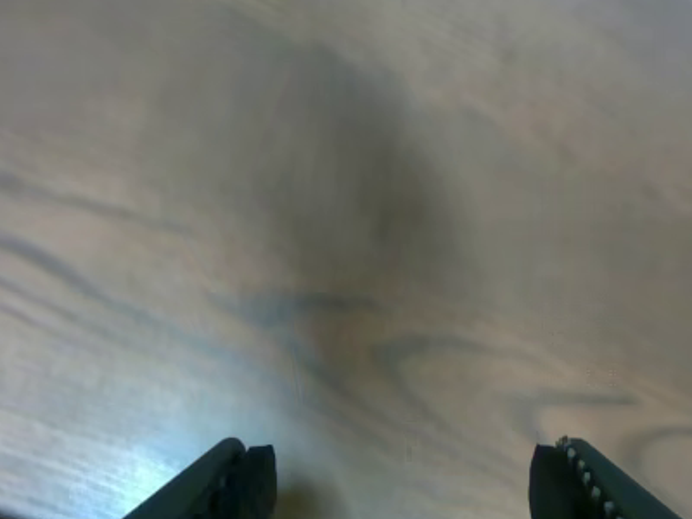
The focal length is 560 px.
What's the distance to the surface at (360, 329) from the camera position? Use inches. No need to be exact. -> Around 16 in.
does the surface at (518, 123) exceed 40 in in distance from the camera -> No.
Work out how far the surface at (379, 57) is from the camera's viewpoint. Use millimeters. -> Around 470 mm.
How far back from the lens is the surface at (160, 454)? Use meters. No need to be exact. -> Around 0.37 m.
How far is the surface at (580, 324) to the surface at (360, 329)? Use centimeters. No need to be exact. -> Around 18 cm.
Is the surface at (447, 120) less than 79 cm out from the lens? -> Yes.
